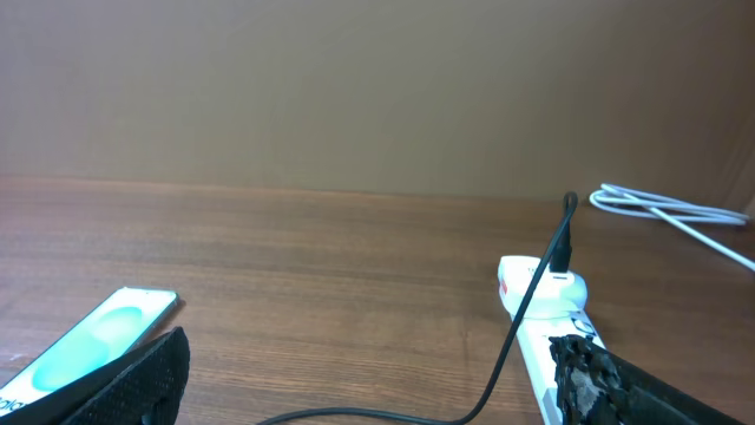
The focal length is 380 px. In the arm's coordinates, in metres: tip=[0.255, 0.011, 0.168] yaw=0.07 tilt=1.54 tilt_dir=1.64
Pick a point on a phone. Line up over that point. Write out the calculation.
Phone: at (109, 332)
Going straight down, the gripper lands: below the picture
Gap right in the picture: about -0.232 m
Gap up in the picture: about 0.181 m
Picture right, in the arm's axes = (cos(yaw), sin(yaw)) = (cos(0.07), sin(0.07)) = (0.998, 0.070)
Picture up, in the arm's axes = (-sin(yaw), cos(yaw)) = (-0.070, 0.998)
Move = gap right * picture right + gap up * picture up = -0.232 * (0.998, 0.070) + 0.181 * (-0.070, 0.998) = (-0.244, 0.164) m
Target = tip + move = (0.255, 0.011) + (-0.244, 0.164) = (0.011, 0.175) m
Distance to move = sqrt((-0.244)^2 + 0.164^2) = 0.294 m
Lined up before moving (within 0.02 m)? 0.294 >= 0.02, so no
